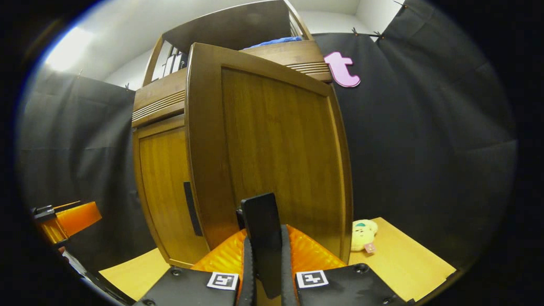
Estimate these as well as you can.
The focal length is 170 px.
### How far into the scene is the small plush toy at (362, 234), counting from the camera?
49.2 centimetres

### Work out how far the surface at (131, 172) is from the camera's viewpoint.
78.1 centimetres

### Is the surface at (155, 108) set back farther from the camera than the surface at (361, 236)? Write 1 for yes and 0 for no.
0

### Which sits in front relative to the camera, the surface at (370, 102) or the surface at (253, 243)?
the surface at (253, 243)

